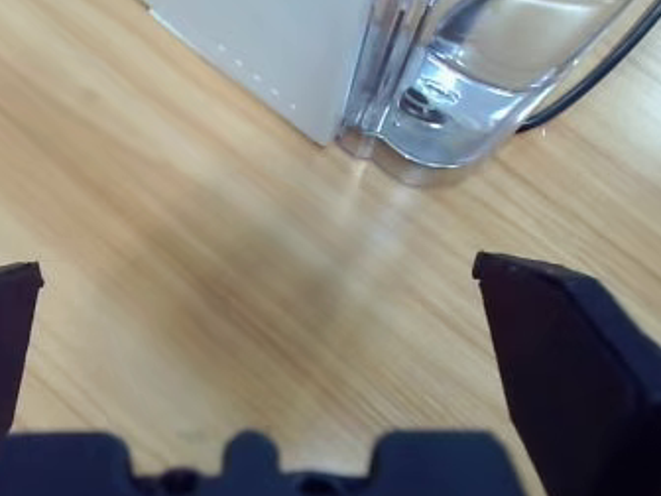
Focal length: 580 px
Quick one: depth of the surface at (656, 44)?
Around 34.3 centimetres.
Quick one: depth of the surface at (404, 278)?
It's about 29.5 centimetres away.
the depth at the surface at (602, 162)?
I'd estimate 32.2 centimetres.
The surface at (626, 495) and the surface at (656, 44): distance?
Around 32.1 centimetres, point to point.
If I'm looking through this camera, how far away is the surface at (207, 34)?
Somewhere near 29.5 centimetres.
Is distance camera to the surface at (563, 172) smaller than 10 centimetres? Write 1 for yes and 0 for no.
0
